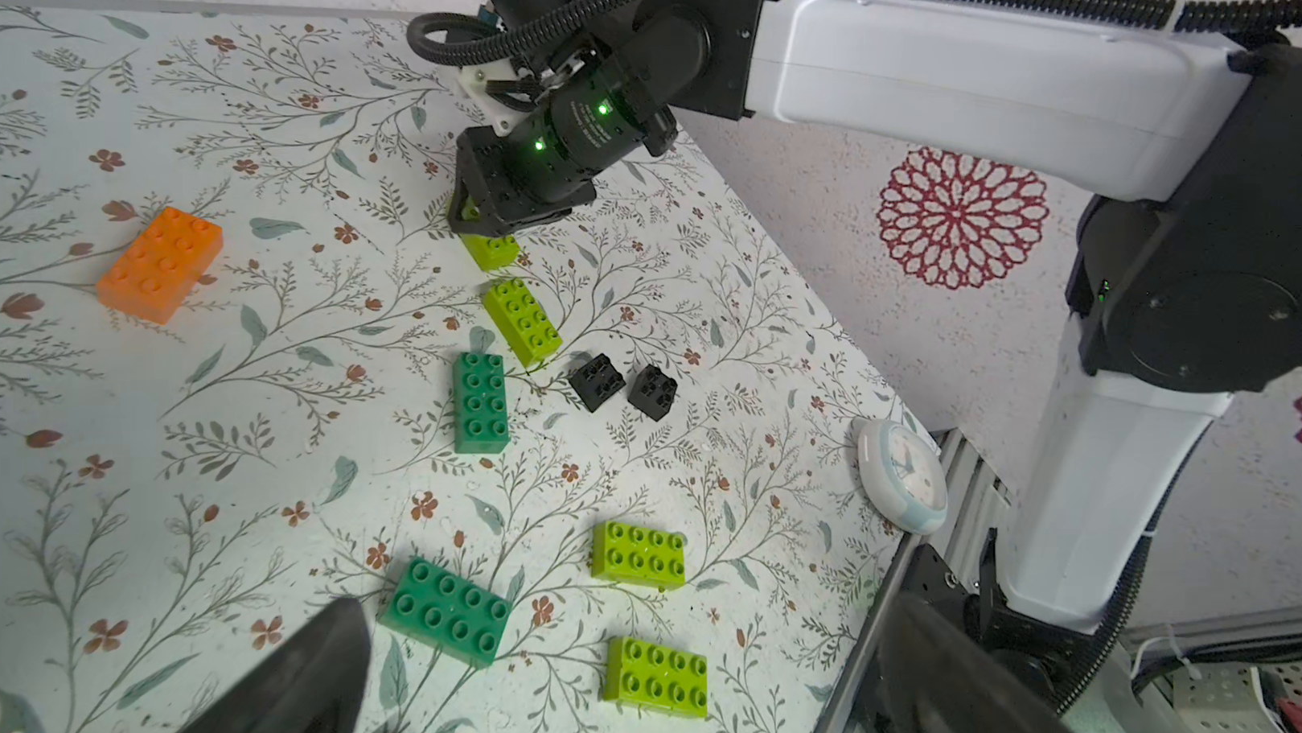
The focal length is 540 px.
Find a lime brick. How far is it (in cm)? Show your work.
Location: (635, 554)
Endpoints: (593, 547), (684, 562)
Span in the image = sqrt((684 - 593)^2 + (562 - 547)^2) = 92 px
Real span: about 6.6 cm
Depth = focal length * real span / span in the image = 540 * 6.6 / 92 = 38.7 cm
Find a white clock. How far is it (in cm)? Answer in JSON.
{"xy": [898, 457], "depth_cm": 55.1}
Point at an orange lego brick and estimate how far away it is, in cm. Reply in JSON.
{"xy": [148, 283], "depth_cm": 30.6}
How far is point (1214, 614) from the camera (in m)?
0.60
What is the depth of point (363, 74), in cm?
50.7
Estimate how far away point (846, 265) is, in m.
0.73
